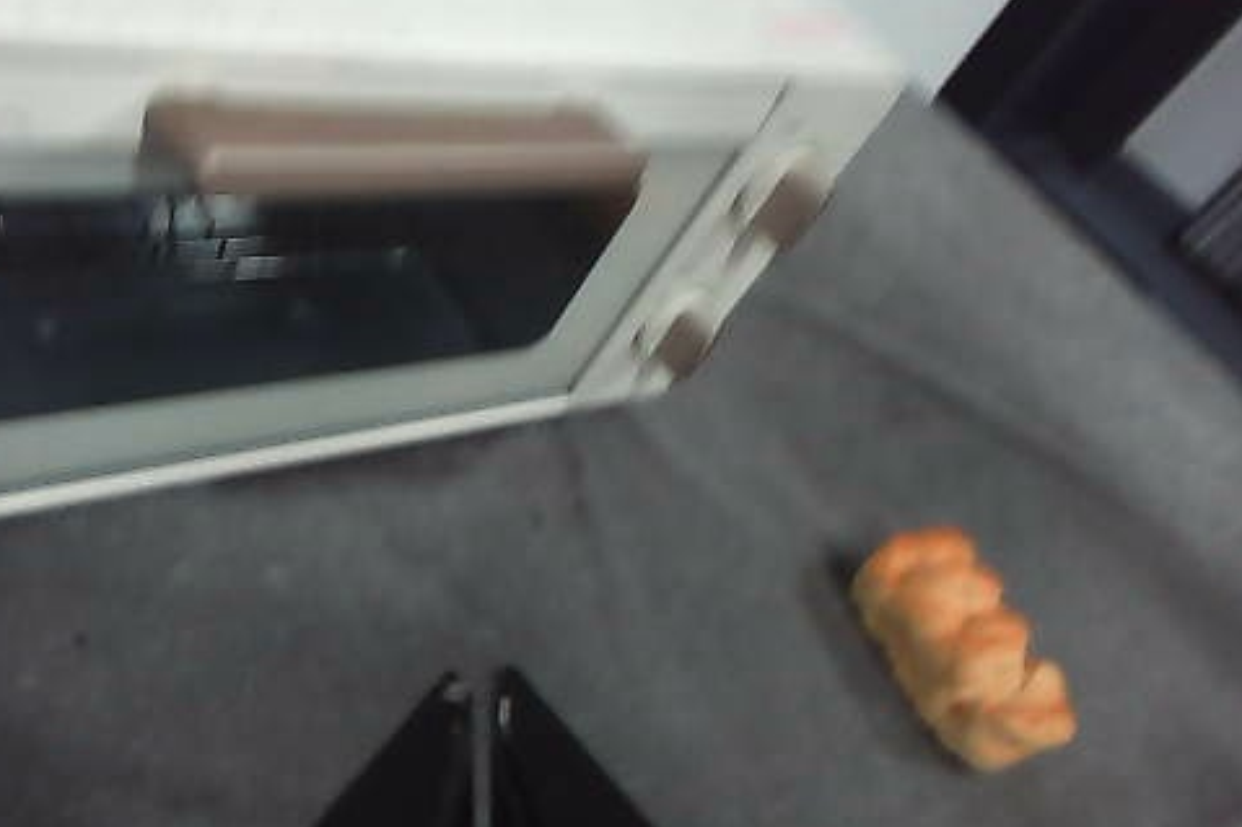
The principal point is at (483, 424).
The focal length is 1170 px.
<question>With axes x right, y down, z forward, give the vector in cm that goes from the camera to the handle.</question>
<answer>[-5.2, -5.9, 25.3]</answer>
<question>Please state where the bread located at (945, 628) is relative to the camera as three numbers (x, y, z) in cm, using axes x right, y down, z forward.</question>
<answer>[19.0, 8.4, 48.7]</answer>
